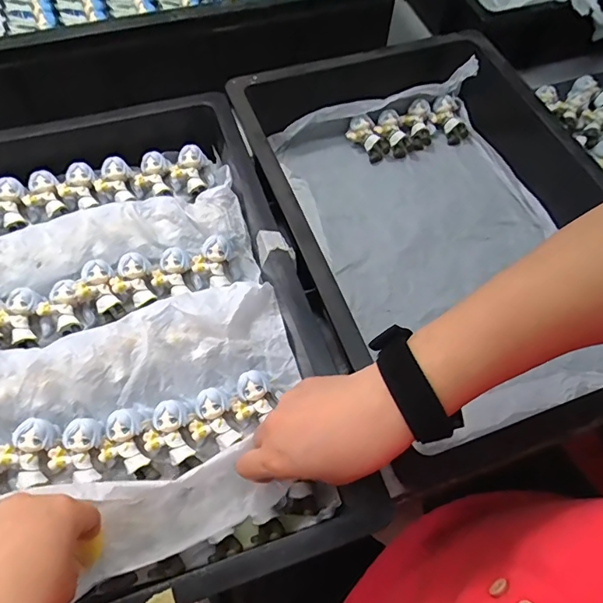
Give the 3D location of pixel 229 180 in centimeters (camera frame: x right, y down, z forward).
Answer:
(-7.1, -11.7, 46.1)

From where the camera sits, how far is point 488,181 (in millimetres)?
532

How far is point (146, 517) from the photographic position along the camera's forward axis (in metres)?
0.329

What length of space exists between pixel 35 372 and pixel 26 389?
0.048ft

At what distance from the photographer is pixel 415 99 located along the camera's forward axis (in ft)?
1.866

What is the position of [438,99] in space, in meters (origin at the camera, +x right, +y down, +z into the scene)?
(0.166, -0.241, 0.570)

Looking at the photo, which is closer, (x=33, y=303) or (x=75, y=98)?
(x=33, y=303)

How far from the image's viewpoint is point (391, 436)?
0.819ft

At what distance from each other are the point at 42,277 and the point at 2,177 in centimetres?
12.3

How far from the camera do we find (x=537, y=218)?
0.489 meters

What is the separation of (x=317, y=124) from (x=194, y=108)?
147 mm

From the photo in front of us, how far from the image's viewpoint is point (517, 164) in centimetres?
50.0

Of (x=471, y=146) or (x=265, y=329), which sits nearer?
(x=265, y=329)

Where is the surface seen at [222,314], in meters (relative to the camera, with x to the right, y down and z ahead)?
(-0.068, 0.013, 0.394)

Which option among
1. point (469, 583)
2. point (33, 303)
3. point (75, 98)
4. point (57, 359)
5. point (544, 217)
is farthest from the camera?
point (75, 98)

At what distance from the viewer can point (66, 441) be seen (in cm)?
34.0

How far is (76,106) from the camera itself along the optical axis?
1.779 ft

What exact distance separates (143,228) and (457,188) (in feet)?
1.131

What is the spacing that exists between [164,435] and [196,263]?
6.47 inches

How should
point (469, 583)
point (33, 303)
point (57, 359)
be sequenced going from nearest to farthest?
point (469, 583) < point (57, 359) < point (33, 303)

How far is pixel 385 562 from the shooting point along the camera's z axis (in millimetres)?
440

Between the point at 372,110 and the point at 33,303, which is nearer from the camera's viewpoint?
the point at 33,303

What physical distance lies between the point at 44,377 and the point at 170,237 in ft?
0.563
